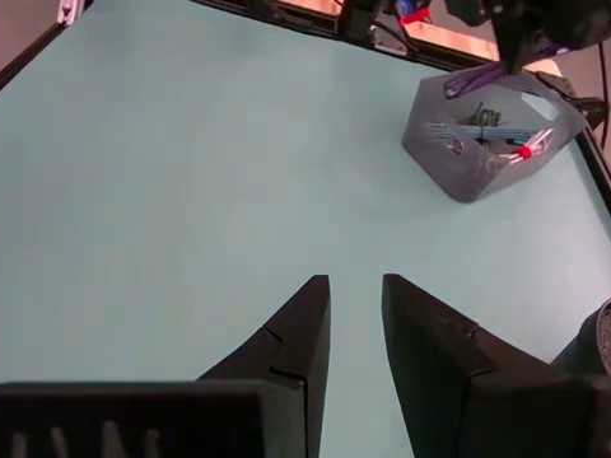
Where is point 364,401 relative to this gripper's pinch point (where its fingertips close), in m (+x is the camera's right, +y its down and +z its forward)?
(0.029, 0.112, 0.201)

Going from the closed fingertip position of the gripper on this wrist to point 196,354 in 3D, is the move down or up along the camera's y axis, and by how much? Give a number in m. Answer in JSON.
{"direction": "down", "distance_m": 0.075}

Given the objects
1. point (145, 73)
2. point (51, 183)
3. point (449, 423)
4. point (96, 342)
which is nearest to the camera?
point (449, 423)

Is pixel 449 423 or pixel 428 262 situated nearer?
pixel 449 423

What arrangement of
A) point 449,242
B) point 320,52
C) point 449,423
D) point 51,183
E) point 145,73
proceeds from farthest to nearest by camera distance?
point 320,52 > point 145,73 > point 449,242 > point 51,183 > point 449,423

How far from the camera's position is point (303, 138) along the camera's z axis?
479 millimetres

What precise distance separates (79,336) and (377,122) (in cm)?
39.9

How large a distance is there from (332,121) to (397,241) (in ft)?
0.601

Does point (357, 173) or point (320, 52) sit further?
point (320, 52)

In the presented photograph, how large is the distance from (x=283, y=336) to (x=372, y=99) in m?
0.525

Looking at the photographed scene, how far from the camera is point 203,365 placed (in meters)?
0.305

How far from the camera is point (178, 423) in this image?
0.114ft

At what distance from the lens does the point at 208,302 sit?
33.7cm

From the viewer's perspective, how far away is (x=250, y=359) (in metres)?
0.064

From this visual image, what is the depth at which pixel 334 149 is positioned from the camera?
479 mm

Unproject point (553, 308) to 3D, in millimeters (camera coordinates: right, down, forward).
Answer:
(246, 79, 397)

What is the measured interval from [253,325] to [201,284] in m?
0.056

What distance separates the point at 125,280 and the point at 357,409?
0.674 feet

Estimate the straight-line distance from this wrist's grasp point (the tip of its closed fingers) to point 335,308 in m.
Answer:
0.251

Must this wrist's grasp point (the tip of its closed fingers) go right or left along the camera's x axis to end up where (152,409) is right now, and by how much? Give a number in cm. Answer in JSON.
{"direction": "left", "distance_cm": 2.8}

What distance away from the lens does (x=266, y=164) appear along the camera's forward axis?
443mm

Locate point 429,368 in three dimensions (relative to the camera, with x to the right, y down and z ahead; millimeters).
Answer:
(22, 25, 74)

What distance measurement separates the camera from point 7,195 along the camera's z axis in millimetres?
363

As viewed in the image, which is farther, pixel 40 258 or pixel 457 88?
pixel 457 88

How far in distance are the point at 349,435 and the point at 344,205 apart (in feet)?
0.721

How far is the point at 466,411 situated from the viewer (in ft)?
0.199

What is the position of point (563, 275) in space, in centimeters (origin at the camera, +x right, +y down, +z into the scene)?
(27.6, 5.0, 42.7)
